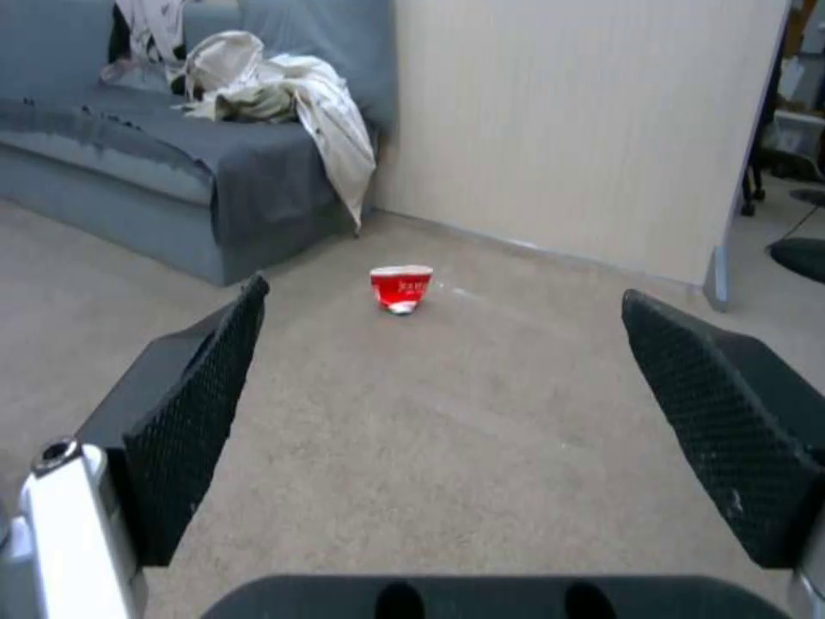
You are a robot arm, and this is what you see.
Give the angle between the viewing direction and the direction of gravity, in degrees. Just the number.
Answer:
66
